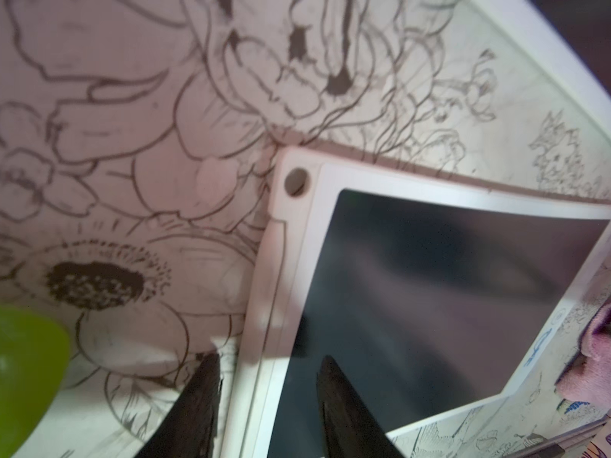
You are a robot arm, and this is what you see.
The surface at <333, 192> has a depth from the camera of 8.0 cm.
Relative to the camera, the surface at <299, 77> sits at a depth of 7.1 cm.
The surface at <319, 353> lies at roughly 10.9 cm from the camera.
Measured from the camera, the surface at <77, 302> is 6.4 cm away.
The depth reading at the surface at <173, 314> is 7.9 cm.
